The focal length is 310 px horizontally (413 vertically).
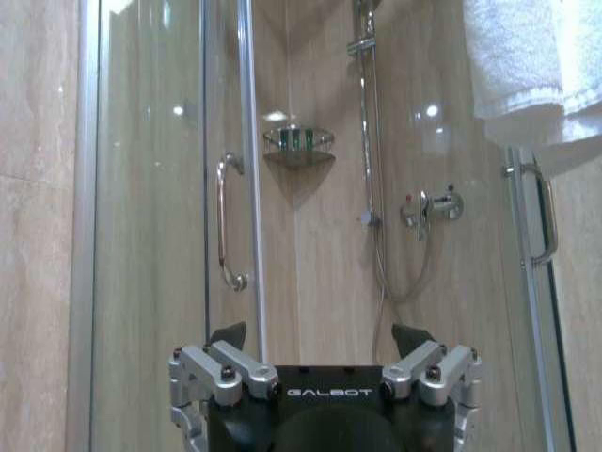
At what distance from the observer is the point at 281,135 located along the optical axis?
1153 millimetres

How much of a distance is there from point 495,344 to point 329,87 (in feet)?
2.83

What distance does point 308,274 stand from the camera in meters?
1.19

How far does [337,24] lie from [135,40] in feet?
2.56

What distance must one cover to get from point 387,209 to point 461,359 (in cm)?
94.0

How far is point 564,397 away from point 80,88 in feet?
3.31

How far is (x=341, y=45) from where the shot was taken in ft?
3.91

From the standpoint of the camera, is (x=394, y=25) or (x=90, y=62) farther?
(x=394, y=25)

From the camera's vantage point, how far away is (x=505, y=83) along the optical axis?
0.37m

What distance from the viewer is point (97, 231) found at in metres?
0.61

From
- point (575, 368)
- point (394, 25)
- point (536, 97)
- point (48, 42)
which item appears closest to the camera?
point (536, 97)

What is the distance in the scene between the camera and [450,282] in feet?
3.04

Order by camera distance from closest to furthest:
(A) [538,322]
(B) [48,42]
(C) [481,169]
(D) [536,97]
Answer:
(D) [536,97]
(A) [538,322]
(B) [48,42]
(C) [481,169]

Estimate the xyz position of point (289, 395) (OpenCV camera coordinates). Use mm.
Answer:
(-6, 49, 121)

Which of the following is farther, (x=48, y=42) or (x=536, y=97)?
(x=48, y=42)

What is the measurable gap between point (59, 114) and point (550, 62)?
0.82 m

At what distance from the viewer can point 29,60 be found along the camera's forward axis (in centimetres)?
59.0

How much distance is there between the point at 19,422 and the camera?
52.2 cm

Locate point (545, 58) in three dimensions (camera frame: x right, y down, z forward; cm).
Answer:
(27.7, -14.8, 35.9)

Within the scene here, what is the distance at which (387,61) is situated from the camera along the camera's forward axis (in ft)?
3.58

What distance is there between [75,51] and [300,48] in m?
0.85

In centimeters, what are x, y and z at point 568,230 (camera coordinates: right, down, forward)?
(66.9, 0.2, 78.8)
